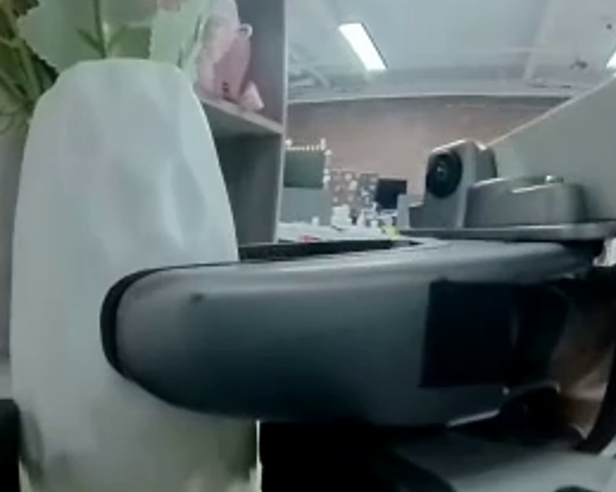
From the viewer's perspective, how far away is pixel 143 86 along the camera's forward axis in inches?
2.79

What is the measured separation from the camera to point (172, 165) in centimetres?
7.4

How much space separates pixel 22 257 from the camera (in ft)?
0.200

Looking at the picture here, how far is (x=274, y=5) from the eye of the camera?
0.478 m

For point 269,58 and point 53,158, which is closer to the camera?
point 53,158

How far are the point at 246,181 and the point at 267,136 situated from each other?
0.236ft

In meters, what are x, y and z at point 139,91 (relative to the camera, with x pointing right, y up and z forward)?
(-0.035, 0.035, 0.070)

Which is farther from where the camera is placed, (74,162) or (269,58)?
(269,58)

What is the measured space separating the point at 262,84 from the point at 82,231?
0.480 m

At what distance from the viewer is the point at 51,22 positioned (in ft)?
0.206

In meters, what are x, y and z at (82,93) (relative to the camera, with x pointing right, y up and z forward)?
(-0.047, 0.034, 0.063)

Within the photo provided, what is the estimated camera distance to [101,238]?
0.063 metres

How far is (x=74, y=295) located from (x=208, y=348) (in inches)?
1.22

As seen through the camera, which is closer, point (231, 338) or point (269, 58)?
point (231, 338)

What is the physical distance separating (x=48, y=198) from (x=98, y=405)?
46 mm

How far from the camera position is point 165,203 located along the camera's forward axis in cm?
7.1

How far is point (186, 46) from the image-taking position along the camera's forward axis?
84 millimetres

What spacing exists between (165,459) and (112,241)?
0.158ft

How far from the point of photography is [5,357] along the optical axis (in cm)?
24.9

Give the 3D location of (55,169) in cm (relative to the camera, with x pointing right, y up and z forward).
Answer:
(-5.2, 1.7, 6.1)
